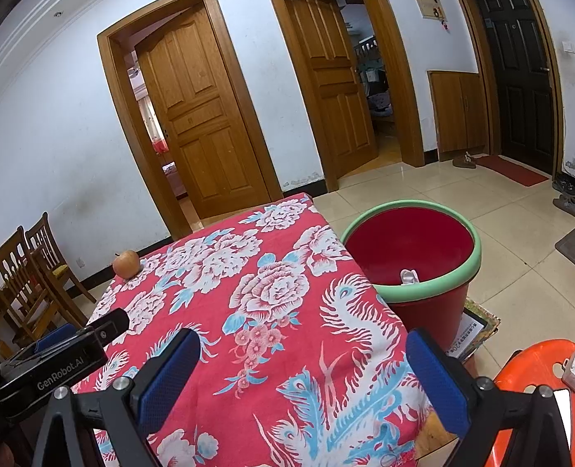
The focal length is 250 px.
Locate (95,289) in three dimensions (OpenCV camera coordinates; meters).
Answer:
(-1.942, 0.495, 1.960)

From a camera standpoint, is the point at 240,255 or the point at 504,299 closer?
the point at 240,255

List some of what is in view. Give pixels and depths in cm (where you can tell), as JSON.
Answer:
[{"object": "pale crumpled scrap", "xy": [409, 278]}, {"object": "apple", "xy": [126, 263], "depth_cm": 49.6}, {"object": "orange plastic stool", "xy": [540, 365]}, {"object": "red flowered cloth", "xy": [260, 322], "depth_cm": 28.3}]

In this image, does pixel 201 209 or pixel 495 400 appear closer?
pixel 495 400

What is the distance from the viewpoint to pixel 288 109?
1.71 m

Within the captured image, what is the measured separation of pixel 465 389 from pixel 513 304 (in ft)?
3.34

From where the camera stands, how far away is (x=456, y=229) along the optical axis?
1.235 feet

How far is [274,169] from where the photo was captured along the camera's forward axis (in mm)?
1903

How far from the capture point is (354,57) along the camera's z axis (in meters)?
2.07

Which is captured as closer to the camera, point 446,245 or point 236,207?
point 446,245

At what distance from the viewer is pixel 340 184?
7.007 feet

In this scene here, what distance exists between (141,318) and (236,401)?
0.856ft

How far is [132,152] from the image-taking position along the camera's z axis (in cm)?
162.1

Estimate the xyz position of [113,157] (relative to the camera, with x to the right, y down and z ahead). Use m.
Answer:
(-1.370, -0.629, 1.598)

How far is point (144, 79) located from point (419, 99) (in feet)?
8.03

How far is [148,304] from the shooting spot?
393 millimetres

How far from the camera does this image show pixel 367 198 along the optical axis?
1760 millimetres

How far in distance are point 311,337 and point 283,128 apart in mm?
1765
